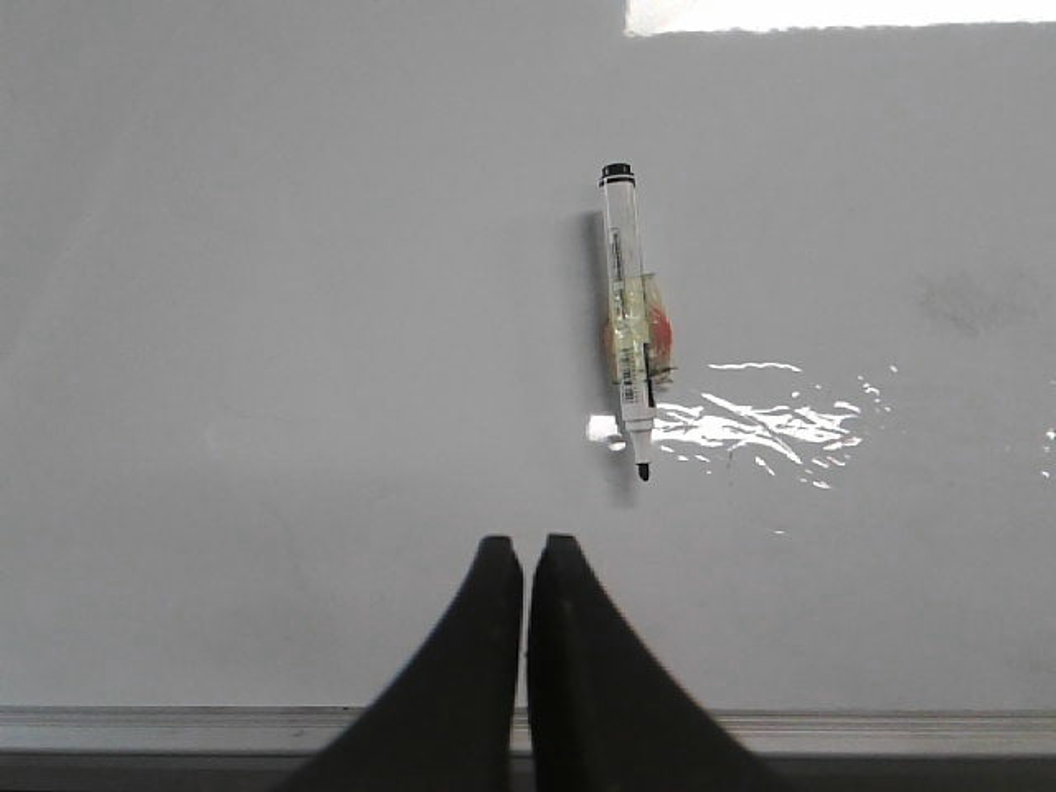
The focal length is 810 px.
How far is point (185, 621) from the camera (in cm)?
35.9
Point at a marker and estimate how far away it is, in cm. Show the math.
Pixel: (629, 312)
Opposite edges: (618, 163), (640, 478)
Apparent size = sqrt((640 - 618)^2 + (478 - 163)^2) = 316 px
Physical size: about 13.7 cm
Depth = focal length * physical size / apparent size = 810 * 13.7 / 316 = 35.1 cm
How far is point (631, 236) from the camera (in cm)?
35.0
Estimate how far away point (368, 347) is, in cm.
37.3
